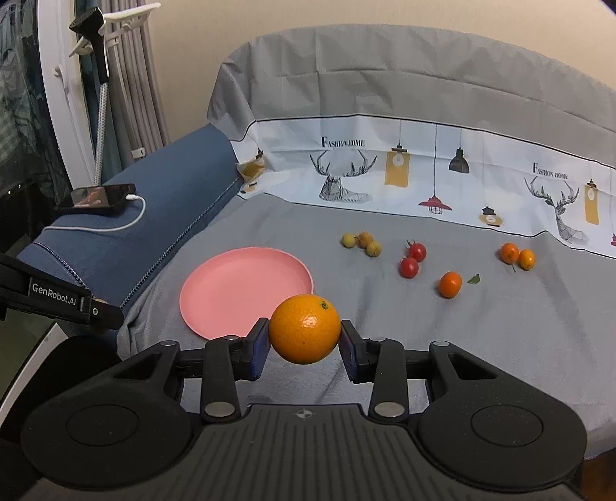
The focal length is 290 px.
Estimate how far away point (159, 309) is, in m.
0.396
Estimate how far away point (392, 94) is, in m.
0.619
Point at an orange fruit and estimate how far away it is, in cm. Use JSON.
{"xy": [304, 324], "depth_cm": 12.4}
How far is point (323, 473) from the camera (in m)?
0.040
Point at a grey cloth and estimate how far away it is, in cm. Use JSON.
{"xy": [542, 324], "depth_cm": 33.3}
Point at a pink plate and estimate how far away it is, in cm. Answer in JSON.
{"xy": [240, 286], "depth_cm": 44.7}
